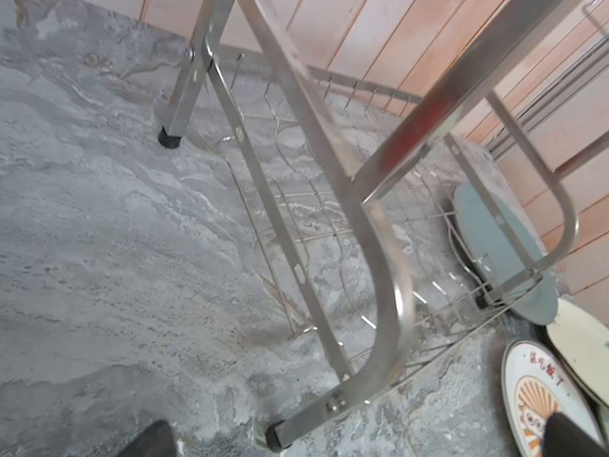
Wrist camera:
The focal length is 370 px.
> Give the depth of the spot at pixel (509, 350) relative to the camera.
About 38.7 cm from the camera.
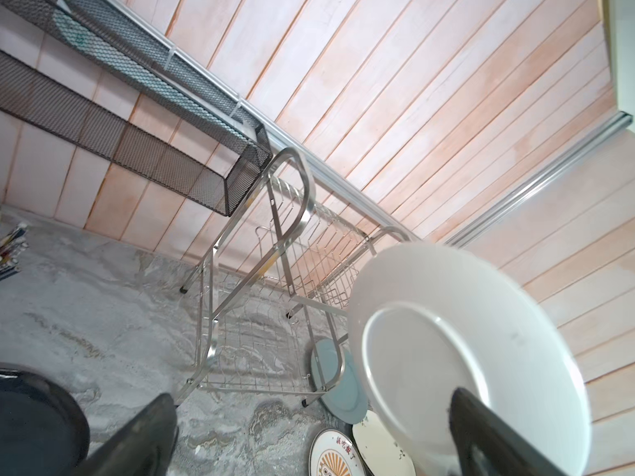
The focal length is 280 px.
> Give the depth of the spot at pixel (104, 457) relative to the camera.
About 6.4 cm from the camera.
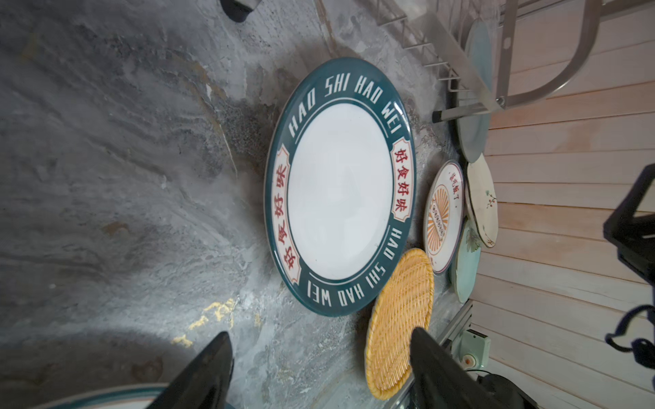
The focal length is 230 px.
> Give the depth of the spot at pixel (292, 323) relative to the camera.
About 19.1 cm from the camera.
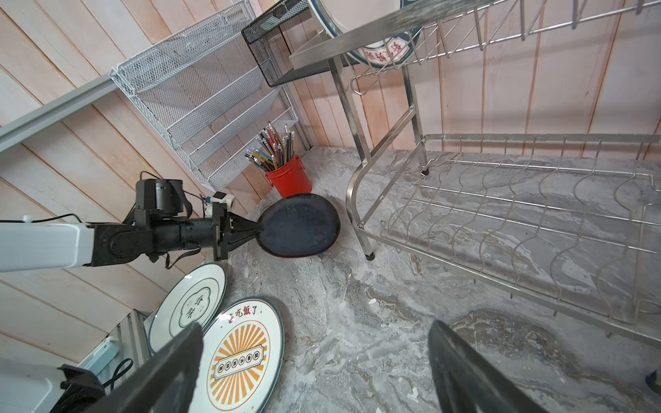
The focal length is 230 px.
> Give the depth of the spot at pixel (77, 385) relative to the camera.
About 31.2 cm from the camera.
